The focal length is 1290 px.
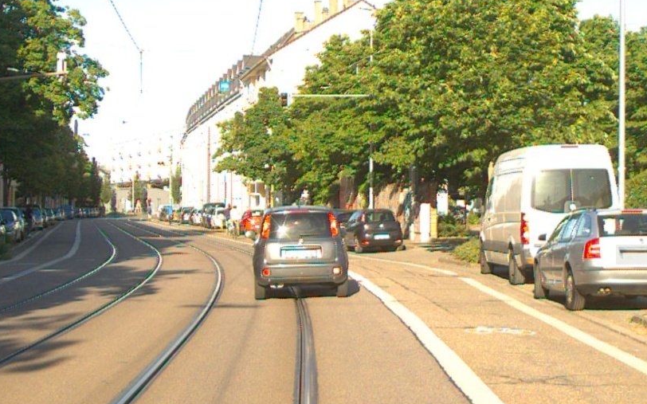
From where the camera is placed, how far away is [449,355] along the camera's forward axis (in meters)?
13.0

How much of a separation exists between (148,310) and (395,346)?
6352mm

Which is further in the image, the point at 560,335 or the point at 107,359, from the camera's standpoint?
the point at 560,335

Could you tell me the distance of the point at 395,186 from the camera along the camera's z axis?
5618 cm

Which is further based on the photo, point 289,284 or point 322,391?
point 289,284

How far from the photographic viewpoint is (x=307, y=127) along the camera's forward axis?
7568cm

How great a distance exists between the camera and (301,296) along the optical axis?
22511 millimetres

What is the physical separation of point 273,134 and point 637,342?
58.9 meters

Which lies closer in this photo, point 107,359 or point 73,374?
point 73,374

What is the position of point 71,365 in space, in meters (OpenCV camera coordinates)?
(-2.47, 1.53, 12.65)

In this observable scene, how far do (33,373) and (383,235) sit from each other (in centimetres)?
3293

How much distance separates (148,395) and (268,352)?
3.21 m

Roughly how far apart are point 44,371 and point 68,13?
149ft

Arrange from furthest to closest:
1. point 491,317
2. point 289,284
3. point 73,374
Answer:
point 289,284, point 491,317, point 73,374

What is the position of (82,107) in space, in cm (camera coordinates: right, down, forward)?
(-1013, -378, 5423)

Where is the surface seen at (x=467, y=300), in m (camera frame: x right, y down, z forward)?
(2.32, 1.51, 20.76)

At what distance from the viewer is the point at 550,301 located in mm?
20863

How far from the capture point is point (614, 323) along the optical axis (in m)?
16.9

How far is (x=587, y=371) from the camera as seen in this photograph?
478 inches

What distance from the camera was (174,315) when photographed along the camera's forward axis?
734 inches

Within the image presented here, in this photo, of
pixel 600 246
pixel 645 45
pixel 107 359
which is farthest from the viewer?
pixel 645 45

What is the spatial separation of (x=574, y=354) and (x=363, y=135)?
1613 inches

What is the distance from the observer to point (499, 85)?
31685mm
